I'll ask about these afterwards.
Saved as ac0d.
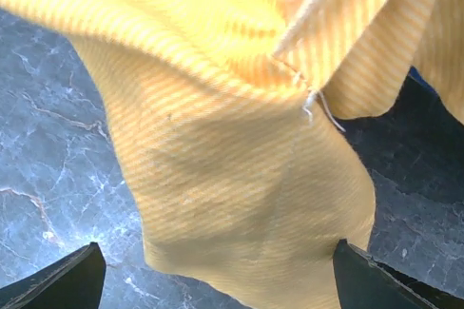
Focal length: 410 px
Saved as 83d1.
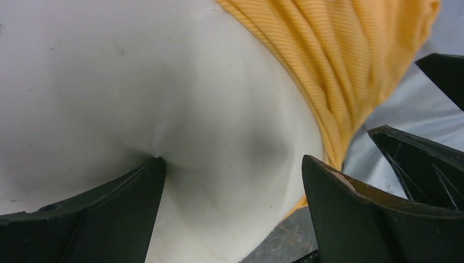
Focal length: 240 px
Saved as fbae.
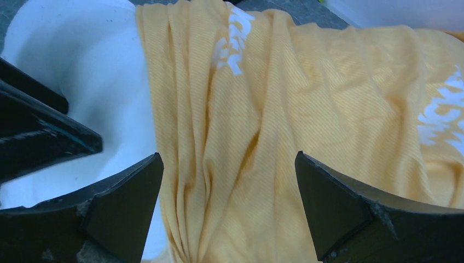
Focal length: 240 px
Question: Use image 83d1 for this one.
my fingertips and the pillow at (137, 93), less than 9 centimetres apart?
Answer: yes

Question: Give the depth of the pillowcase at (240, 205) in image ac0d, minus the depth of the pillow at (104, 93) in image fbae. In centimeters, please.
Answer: -8.7 centimetres

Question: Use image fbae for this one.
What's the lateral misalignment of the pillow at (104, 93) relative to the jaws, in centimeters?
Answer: 11.1 centimetres to the left

